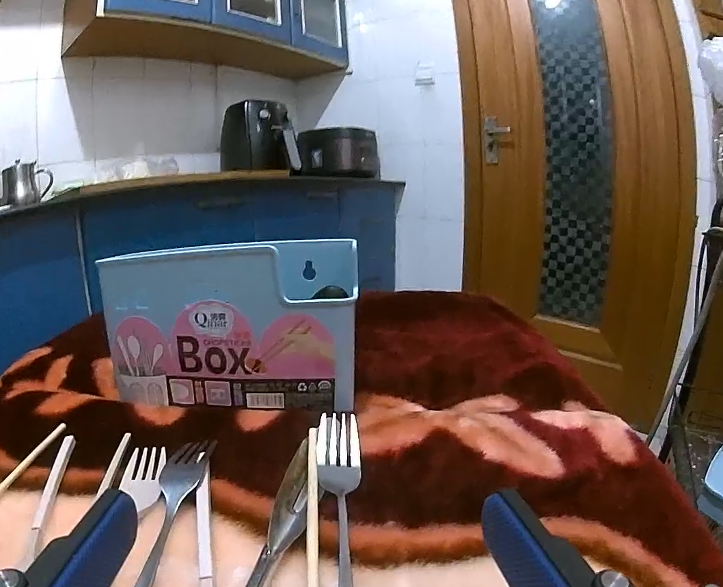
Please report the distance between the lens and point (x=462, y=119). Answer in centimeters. I'd estimate 147.8 centimeters.
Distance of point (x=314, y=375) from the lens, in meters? About 0.275 meters.
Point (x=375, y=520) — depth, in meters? The camera is 0.170 meters from point (x=375, y=520).
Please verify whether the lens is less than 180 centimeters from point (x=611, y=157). Yes
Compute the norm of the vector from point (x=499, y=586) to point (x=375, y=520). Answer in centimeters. Somewhere around 6.5 centimeters.
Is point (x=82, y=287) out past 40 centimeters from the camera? Yes
